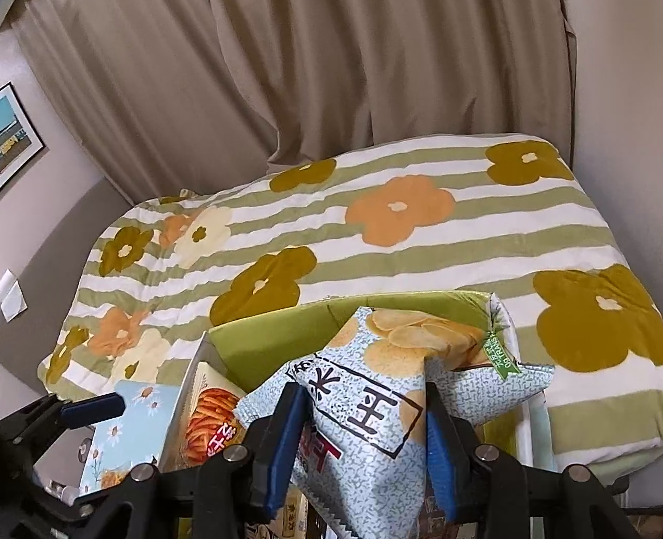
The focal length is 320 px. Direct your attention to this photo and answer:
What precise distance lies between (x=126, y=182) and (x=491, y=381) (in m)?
1.914

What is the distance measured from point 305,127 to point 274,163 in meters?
0.220

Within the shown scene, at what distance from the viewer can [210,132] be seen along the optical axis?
1.302m

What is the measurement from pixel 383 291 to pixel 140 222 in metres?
1.252

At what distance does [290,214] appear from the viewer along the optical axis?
99.6cm

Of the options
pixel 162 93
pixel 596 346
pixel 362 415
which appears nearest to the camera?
pixel 362 415

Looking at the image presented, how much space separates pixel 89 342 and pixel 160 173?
101.8 cm

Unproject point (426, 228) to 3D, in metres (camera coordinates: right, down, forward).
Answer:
(0.222, -0.100, 0.730)

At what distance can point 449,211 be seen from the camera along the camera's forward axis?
739 millimetres

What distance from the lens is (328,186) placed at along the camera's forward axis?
1.020 metres

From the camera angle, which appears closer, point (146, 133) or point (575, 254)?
point (575, 254)

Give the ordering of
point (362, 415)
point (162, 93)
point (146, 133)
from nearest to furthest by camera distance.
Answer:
point (362, 415) < point (162, 93) < point (146, 133)

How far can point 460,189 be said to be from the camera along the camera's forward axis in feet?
2.574

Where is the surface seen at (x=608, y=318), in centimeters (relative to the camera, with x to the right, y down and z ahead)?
(42.9, 6.0, 35.8)

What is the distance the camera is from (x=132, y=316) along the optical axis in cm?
96.1

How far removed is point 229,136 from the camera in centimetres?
130.5

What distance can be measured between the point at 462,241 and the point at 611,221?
572 mm

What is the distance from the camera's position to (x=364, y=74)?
41.67 inches

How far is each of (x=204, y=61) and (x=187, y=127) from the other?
1.157 ft

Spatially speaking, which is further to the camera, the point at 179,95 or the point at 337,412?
the point at 179,95

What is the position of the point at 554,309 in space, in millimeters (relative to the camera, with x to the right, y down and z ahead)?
(357, 53, 423)

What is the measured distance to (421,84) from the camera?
0.994 m
